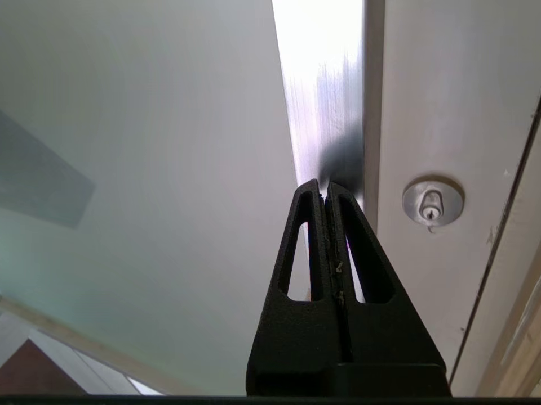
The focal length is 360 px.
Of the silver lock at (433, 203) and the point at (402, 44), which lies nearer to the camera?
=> point at (402, 44)
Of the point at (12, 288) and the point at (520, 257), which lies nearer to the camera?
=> point at (520, 257)
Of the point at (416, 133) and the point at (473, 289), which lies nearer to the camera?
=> point at (416, 133)
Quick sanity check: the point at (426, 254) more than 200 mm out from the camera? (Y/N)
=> Y
